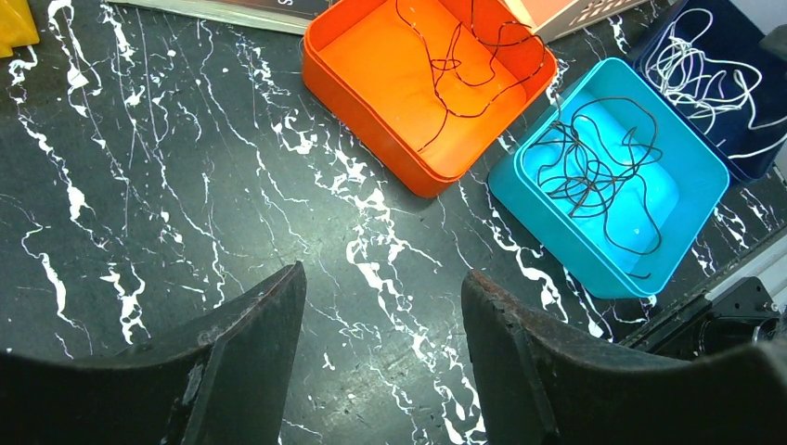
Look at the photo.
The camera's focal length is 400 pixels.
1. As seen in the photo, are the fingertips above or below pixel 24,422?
Above
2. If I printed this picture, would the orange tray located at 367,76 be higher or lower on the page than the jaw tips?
Higher
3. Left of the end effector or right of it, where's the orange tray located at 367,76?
Left
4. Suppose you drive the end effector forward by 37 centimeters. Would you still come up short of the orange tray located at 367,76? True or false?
False
